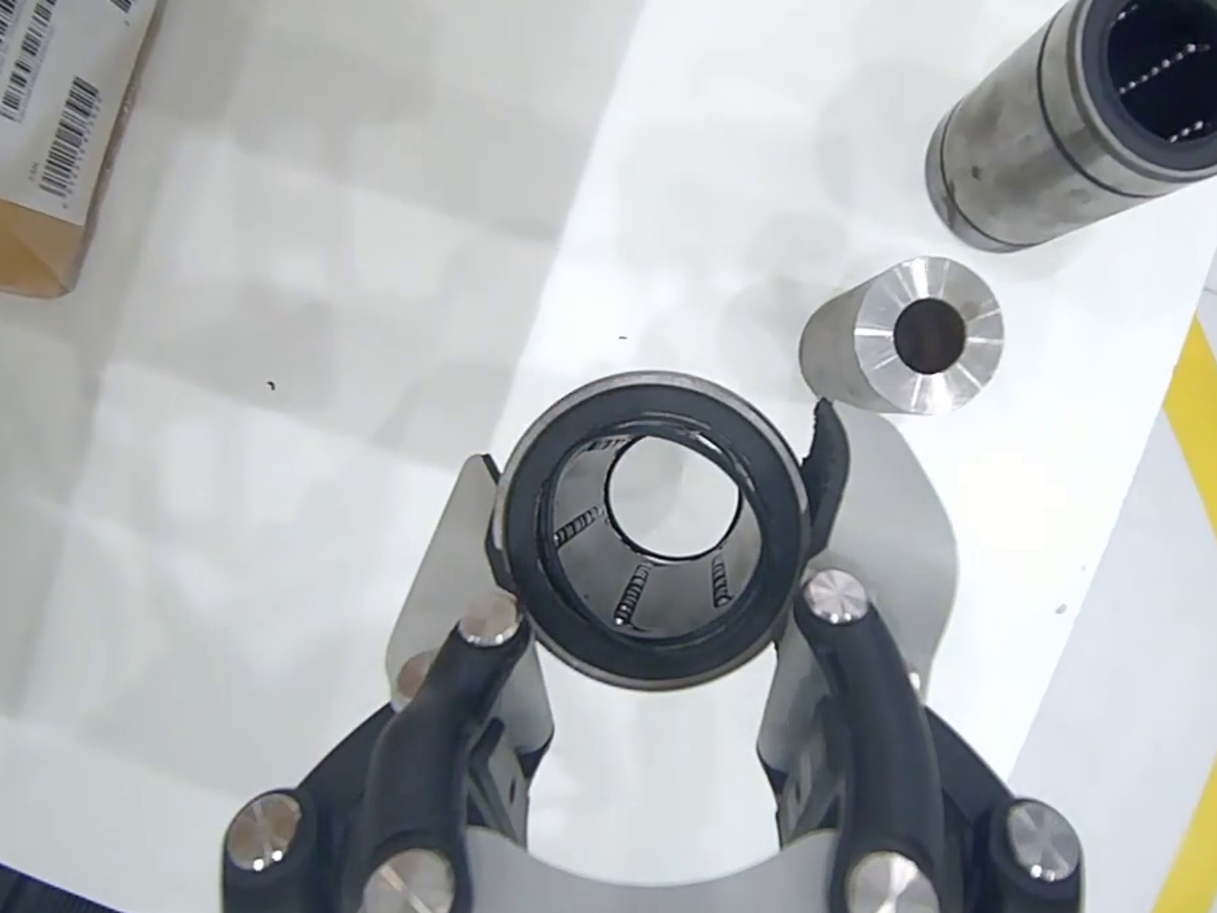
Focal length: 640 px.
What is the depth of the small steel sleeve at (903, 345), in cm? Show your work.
Real span ~ 3.6 cm
Edge pixels: (869, 277), (937, 413)
Apparent span = sqrt((937 - 869)**2 + (413 - 277)**2) = 152 px
Depth = focal length * real span / apparent span = 640 * 3.6 / 152 = 15.2 cm
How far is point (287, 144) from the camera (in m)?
0.185
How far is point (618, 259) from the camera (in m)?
0.193
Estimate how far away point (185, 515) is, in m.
0.191
